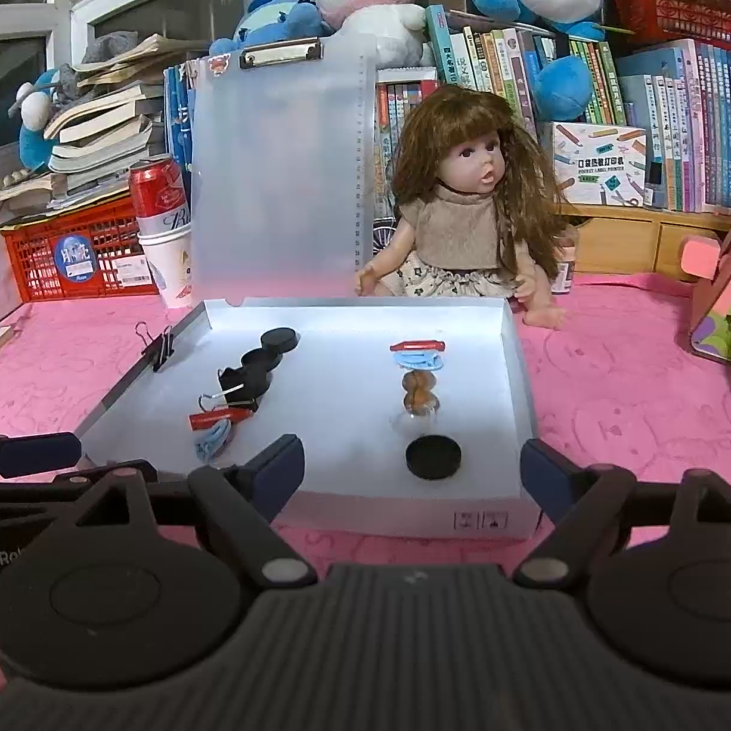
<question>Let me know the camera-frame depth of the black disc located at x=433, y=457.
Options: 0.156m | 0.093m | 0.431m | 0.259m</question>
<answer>0.259m</answer>
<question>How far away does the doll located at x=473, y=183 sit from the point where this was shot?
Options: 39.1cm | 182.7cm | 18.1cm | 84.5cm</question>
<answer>39.1cm</answer>
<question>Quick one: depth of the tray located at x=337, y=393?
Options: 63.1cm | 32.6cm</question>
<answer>32.6cm</answer>
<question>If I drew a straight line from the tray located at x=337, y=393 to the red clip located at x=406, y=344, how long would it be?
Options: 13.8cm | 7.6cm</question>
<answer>7.6cm</answer>
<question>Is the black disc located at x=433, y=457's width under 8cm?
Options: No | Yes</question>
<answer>Yes</answer>
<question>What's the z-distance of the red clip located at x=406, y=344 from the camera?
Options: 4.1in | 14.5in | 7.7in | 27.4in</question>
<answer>14.5in</answer>
